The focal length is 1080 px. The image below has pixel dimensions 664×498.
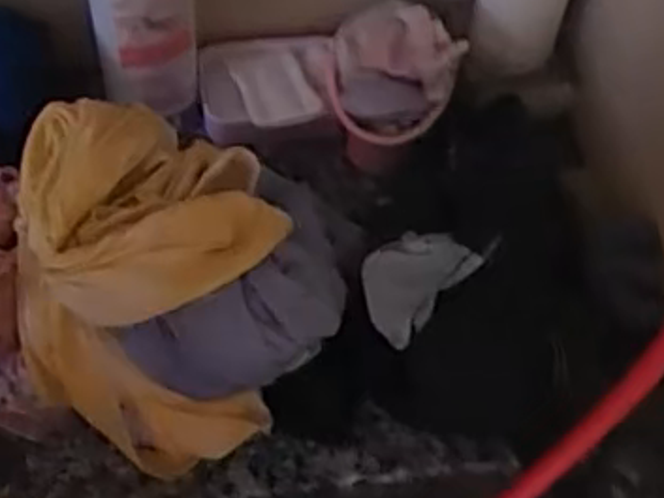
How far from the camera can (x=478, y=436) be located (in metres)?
0.74

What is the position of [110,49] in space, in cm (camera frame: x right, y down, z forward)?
(-17.2, -15.4, 83.8)

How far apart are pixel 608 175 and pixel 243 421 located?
422 millimetres

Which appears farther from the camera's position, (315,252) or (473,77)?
(473,77)

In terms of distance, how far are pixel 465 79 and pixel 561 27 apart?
89 millimetres

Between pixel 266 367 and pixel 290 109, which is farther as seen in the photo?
pixel 290 109

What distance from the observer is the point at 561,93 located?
91.8 cm

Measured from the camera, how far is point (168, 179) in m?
0.67

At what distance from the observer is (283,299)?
65.2cm

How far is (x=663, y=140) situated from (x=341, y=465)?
0.39 meters

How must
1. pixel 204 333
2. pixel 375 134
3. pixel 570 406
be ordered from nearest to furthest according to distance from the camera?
1. pixel 204 333
2. pixel 570 406
3. pixel 375 134

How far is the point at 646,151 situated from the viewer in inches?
36.08

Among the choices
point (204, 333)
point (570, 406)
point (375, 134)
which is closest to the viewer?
point (204, 333)

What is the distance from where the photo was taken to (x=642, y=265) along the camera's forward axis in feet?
2.52

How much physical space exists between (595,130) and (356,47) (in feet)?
0.73

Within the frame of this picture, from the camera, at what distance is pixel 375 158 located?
0.90 meters

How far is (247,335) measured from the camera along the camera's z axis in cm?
64.8

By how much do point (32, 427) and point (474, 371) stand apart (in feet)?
1.01

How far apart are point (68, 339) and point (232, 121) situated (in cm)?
30.7

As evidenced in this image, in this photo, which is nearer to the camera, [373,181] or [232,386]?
[232,386]

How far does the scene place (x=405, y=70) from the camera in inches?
33.42

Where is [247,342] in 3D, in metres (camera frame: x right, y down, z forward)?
(-0.051, 0.056, 0.649)

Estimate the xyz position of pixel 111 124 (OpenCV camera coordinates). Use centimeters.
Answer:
(-13.8, -7.8, 67.9)
